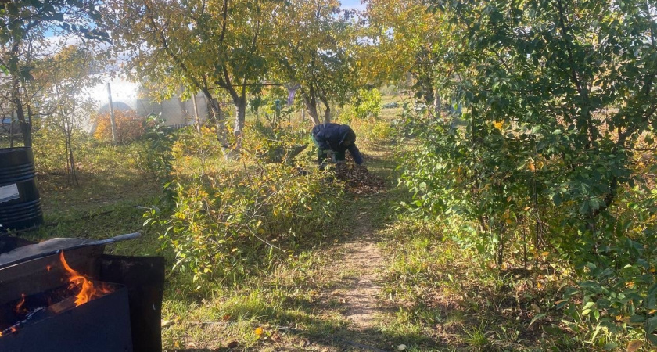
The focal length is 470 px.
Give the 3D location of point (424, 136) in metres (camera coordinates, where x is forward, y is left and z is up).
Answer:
(3.60, -0.74, 0.31)

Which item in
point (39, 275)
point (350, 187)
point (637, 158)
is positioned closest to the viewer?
point (39, 275)

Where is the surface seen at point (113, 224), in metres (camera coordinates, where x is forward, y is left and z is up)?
(6.28, 2.90, -0.66)

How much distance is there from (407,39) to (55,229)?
7.34 meters

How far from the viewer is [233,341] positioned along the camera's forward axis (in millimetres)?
3193

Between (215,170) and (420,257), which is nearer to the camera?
(420,257)

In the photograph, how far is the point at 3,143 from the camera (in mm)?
10164

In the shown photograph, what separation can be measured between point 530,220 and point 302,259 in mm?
2157

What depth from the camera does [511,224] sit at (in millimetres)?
3479

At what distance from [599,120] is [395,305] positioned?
1940 millimetres

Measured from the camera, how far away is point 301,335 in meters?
3.26

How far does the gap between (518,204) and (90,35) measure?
3.96 metres

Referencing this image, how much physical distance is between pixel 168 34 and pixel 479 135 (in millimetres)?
5291

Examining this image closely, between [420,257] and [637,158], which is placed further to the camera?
[420,257]

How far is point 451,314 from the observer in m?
3.37

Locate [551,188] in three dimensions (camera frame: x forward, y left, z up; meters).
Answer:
(2.66, -1.28, -0.07)

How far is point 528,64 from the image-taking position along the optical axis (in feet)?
11.0

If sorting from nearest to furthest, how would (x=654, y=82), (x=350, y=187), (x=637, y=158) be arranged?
(x=654, y=82) → (x=637, y=158) → (x=350, y=187)

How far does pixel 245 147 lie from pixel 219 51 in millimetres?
2929

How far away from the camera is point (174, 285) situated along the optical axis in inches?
165

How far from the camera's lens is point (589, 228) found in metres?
3.14

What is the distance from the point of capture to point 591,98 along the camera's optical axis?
3.00m

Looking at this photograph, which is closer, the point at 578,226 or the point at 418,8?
the point at 578,226
